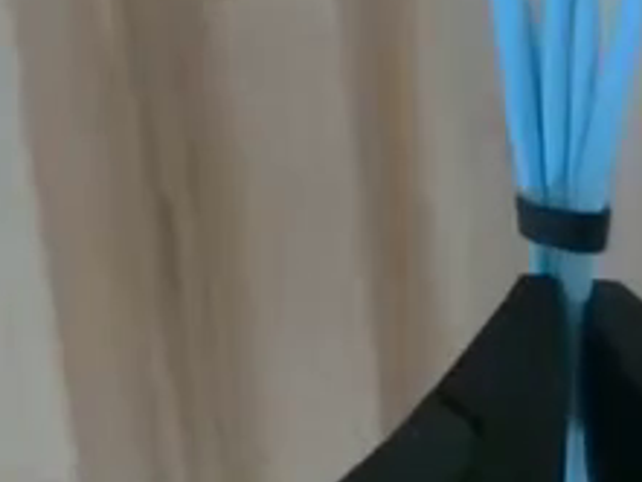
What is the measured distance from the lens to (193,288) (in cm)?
15.0

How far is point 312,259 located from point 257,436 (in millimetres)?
31

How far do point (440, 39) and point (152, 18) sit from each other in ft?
0.138

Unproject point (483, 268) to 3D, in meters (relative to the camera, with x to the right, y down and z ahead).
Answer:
(0.024, 0.004, 0.136)

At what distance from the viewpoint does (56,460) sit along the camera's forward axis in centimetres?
16.5

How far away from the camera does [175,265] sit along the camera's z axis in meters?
0.150

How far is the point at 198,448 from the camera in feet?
0.515

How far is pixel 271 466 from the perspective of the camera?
0.506 feet

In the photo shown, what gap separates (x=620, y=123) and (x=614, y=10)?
1.5 centimetres

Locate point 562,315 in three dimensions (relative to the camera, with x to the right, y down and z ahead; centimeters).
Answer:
(2.4, 0.7, 9.3)

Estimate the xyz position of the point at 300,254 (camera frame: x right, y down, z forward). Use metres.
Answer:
(-0.002, 0.002, 0.143)

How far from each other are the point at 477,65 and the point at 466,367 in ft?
0.194

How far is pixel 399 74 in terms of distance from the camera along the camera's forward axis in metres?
0.132

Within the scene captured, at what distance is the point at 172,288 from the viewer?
0.151 meters

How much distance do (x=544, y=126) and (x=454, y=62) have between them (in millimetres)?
24

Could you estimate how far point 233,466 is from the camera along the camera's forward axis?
15.6cm

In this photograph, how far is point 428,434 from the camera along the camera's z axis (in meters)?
0.069
